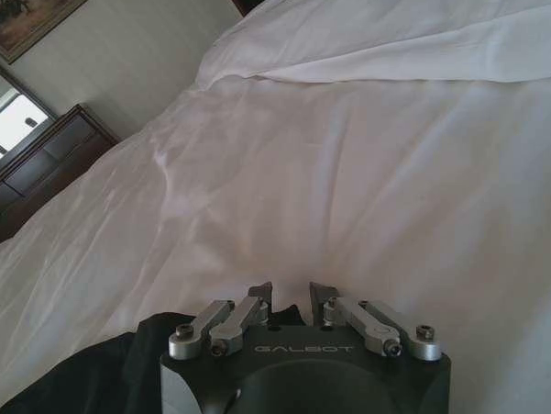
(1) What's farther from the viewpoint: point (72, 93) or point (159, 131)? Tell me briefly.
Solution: Point (72, 93).
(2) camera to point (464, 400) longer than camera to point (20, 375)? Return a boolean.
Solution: False
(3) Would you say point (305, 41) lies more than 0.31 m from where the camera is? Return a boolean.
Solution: True
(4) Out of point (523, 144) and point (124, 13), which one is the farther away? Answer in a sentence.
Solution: Point (124, 13) is further away.
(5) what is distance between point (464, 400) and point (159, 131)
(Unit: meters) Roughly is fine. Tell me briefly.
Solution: Straight line: 0.98 m.
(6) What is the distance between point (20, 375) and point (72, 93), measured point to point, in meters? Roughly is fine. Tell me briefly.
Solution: Looks like 3.09 m.
